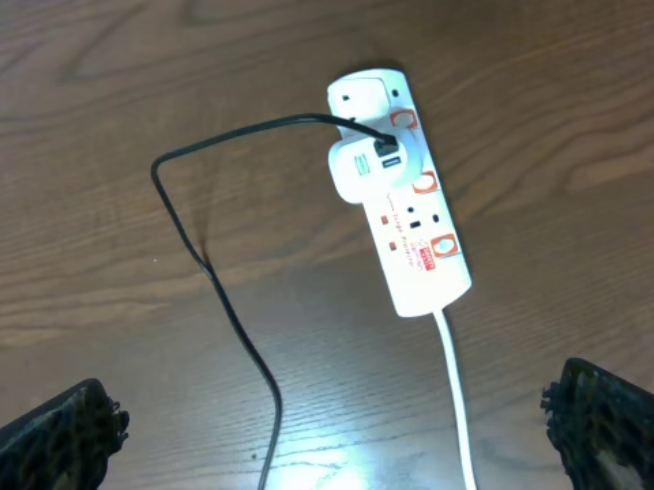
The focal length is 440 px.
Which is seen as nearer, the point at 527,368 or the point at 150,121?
the point at 527,368

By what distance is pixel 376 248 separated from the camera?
15.33 inches

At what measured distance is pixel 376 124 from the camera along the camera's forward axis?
362mm

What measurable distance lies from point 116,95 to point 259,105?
14.3 centimetres

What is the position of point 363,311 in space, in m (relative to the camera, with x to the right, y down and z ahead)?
(0.032, 0.058, 0.390)

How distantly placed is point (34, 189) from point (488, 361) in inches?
17.94

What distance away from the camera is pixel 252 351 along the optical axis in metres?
0.399

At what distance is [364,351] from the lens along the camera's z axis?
1.278 feet

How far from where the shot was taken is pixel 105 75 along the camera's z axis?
1.381 ft

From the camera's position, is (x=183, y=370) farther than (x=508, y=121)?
Yes

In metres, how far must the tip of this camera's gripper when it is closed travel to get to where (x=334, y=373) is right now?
0.308

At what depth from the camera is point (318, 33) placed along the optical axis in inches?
15.63

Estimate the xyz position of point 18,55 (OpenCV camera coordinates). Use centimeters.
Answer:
(-30.8, -19.0, 43.2)

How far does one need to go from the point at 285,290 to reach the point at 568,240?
0.245 m

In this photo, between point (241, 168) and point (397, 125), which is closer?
point (397, 125)

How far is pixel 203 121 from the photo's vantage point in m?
0.409

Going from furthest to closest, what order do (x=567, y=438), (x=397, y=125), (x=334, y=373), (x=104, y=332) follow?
(x=104, y=332), (x=334, y=373), (x=397, y=125), (x=567, y=438)

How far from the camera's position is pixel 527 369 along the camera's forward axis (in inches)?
14.72

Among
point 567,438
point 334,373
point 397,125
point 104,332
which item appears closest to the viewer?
point 567,438

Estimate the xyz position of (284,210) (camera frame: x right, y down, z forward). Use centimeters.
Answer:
(-3.9, -3.1, 39.9)

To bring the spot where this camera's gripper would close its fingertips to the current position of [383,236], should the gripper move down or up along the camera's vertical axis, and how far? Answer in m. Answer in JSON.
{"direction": "up", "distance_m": 0.042}

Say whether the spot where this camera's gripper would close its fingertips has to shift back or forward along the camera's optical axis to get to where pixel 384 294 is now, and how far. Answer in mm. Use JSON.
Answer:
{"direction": "forward", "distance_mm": 293}

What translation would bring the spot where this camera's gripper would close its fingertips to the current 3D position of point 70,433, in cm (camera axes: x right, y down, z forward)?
(-4.5, 0.0, -1.6)

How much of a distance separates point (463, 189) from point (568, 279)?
0.375ft

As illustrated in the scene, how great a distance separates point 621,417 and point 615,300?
347 mm

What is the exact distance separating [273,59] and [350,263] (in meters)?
0.199

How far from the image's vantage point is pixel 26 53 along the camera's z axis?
1.414 feet
